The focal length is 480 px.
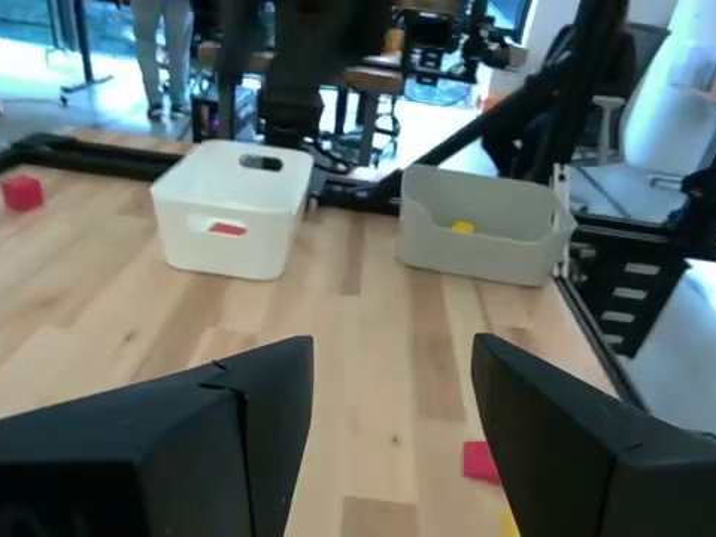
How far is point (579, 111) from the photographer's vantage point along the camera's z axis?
61.1 centimetres

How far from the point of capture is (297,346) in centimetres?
9.8

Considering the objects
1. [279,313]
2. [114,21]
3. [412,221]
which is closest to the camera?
[279,313]

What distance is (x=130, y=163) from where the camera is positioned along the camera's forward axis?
2.248 feet

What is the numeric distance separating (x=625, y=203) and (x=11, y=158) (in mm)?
3572

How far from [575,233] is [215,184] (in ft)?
1.659

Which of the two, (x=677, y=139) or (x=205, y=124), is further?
(x=677, y=139)

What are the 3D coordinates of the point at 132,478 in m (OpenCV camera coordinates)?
(-0.017, 0.016, 0.035)

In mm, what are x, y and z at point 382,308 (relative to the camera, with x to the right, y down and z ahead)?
(25, 40, 493)

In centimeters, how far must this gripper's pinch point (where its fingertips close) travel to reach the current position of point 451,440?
27.9

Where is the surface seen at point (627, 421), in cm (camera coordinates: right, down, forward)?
(3.7, 2.1, 6.6)

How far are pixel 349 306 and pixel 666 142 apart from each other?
4.095 meters

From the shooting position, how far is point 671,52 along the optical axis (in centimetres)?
349.4

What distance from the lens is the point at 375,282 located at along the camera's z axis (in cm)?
53.3

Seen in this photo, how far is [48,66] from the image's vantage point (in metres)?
4.150

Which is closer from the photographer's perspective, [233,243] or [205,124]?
[233,243]

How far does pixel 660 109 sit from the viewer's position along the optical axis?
3.647 metres

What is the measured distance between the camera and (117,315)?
424 millimetres

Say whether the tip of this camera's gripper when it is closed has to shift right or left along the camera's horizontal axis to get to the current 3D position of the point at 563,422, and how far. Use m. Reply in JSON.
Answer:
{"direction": "right", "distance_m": 0.021}

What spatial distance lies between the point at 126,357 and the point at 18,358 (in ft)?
0.255

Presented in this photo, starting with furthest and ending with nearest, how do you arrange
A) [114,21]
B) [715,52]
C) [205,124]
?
[114,21], [715,52], [205,124]

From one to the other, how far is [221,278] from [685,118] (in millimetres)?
4153

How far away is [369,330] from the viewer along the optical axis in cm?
46.0

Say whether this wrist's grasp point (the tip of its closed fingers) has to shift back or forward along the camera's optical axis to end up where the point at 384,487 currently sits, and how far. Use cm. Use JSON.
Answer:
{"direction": "forward", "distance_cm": 21.0}

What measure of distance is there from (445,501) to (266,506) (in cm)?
28.3

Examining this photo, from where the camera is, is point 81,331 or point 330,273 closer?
point 81,331

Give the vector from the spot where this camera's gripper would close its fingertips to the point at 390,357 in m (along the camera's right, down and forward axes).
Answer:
(0.020, 0.059, 0.320)
